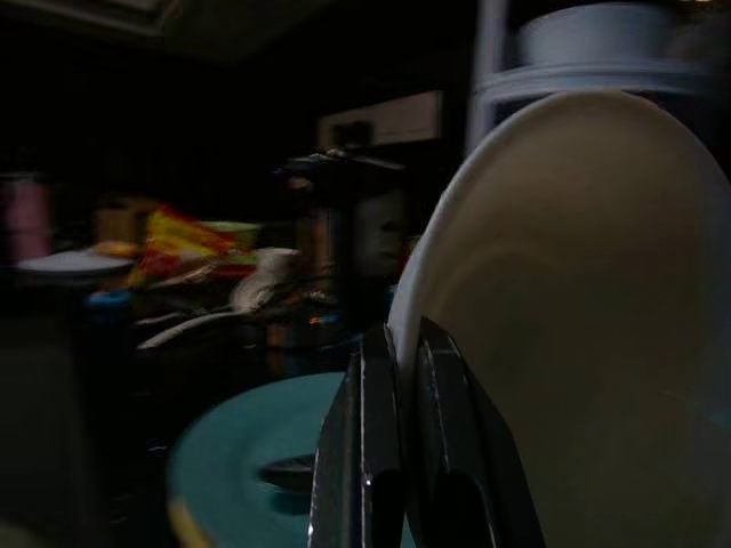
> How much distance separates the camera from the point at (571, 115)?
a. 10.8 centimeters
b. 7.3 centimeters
a
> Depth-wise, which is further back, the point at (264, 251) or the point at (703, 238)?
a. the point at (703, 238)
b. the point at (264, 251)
b
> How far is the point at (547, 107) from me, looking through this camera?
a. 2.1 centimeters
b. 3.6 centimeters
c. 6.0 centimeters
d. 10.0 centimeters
d
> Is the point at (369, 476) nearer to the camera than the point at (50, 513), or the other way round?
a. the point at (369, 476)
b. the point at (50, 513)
a
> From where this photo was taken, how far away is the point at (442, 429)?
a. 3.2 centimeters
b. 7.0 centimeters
b
